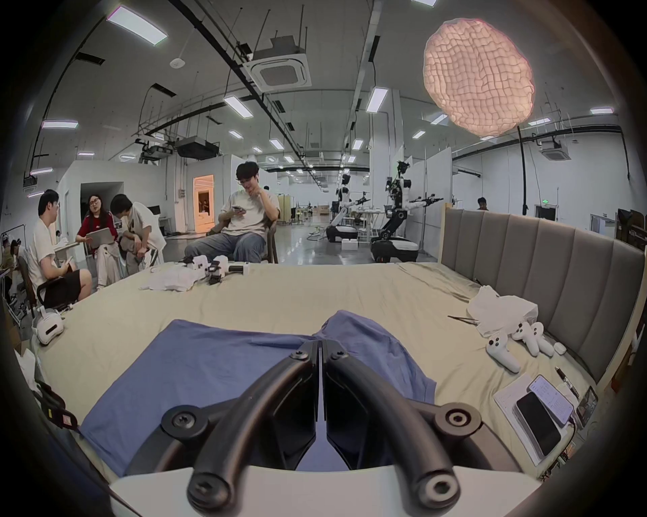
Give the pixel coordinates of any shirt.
(210,371)
